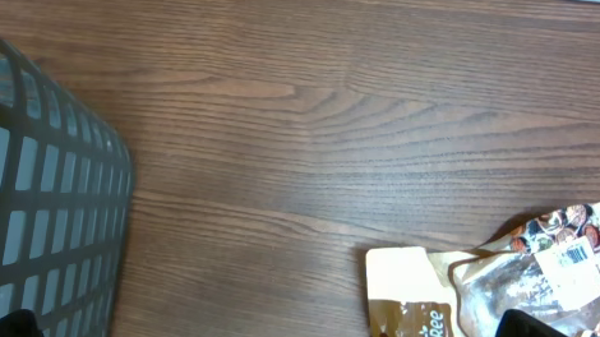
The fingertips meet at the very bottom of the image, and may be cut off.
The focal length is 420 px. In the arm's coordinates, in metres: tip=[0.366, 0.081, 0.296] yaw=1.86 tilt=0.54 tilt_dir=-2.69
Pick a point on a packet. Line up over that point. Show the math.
Packet: at (547, 272)
Spot straight below the gripper: (275, 248)
Offset right in the picture ≈ 0.221 m
Offset up in the picture ≈ -0.014 m
Picture right, in the arm's axes = (cos(yaw), sin(yaw)) = (cos(1.86), sin(1.86)) = (-0.285, 0.958)
Picture up, in the arm's axes = (-sin(yaw), cos(yaw)) = (-0.958, -0.285)
Move = offset right × picture right + offset up × picture up = 0.221 × (-0.285, 0.958) + (-0.014) × (-0.958, -0.285) = (-0.050, 0.216) m
New position = tip + move = (0.366, 0.081) + (-0.050, 0.216) = (0.316, 0.297) m
Length of the move = √((-0.050)² + 0.216²) = 0.222 m
Lined up before moving (within 0.02 m)? 0.222 ≥ 0.02, so no
